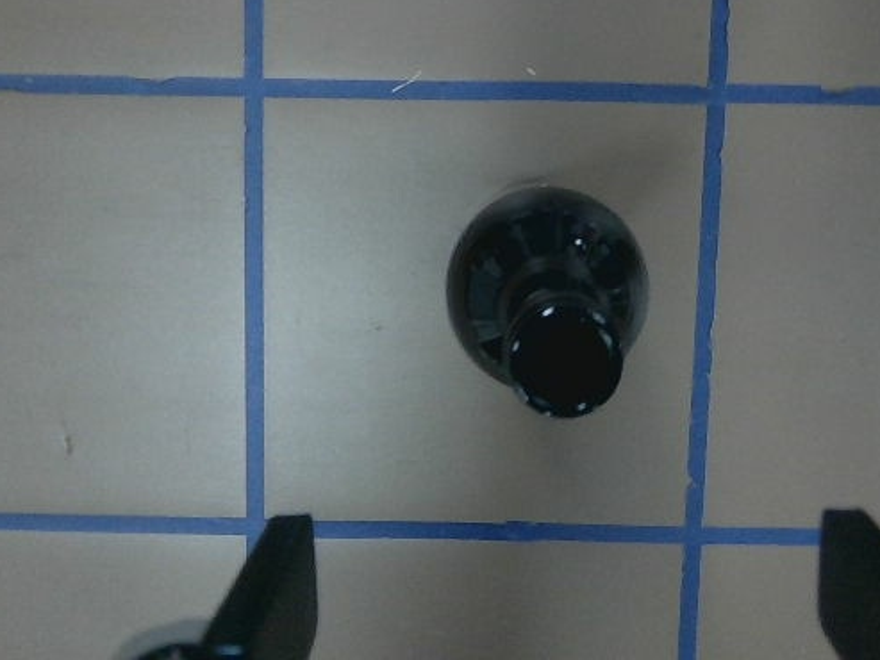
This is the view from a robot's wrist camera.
**Question:** How far are the pincers' tips from the bottle, in cm?
**Answer:** 11.8 cm

